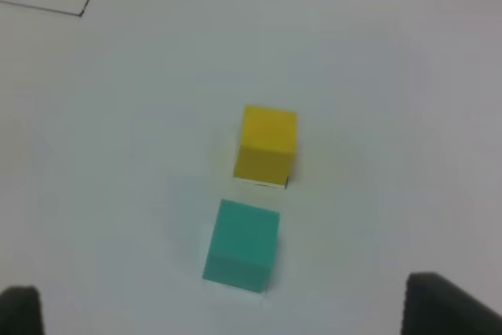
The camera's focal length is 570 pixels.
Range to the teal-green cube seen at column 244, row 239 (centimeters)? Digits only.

36

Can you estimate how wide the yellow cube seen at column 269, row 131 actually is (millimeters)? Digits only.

41

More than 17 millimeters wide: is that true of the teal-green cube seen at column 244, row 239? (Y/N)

Y

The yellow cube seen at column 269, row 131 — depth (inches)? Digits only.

16

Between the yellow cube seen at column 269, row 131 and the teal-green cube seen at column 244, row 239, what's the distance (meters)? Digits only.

0.09

